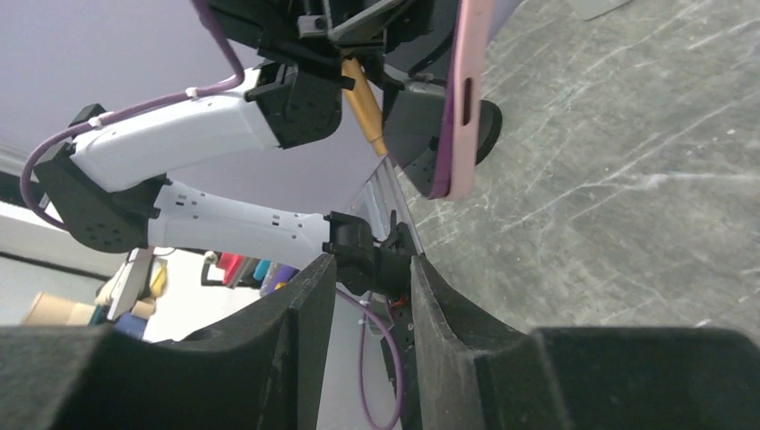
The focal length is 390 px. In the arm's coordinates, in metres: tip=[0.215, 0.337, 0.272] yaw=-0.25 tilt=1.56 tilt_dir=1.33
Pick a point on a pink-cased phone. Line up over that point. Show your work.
Pink-cased phone: pixel (473, 21)
Going straight down, the gripper lands at: (679, 382)
Offset right in the image ≈ 0.075 m, ignoring height (the point only appears left of the landing spot because of the viewpoint)
Offset up in the image ≈ 0.052 m
Image right, in the arm's axes = (cos(yaw), sin(yaw)) = (cos(-0.25), sin(-0.25)) = (0.969, -0.247)
Image up, in the arm's axes = (-sin(yaw), cos(yaw)) = (0.247, 0.969)
Move = offset right · image right + offset up · image up = 0.075 · (0.969, -0.247) + 0.052 · (0.247, 0.969) = (0.086, 0.032) m
Target = tip + move = (0.215, 0.337) + (0.086, 0.032) = (0.301, 0.369) m
Length of the move = √(0.086² + 0.032²) = 0.092 m
Lined up before the move (within 0.02 m)? 0.092 ≥ 0.02, so no
